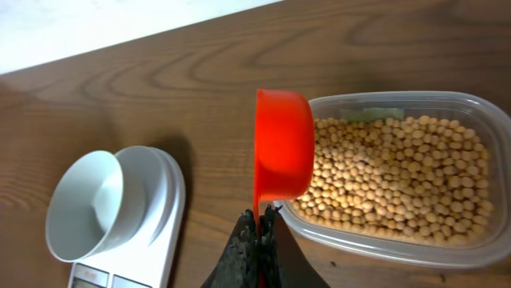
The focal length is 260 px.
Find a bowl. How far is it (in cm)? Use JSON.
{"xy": [97, 208], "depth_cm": 33.3}
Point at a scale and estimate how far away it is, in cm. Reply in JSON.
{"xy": [132, 266], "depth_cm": 30.0}
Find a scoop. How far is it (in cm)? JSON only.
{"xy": [275, 178], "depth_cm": 9.6}
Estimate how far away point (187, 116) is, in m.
0.384
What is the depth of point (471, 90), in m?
0.242
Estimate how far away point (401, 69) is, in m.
0.277
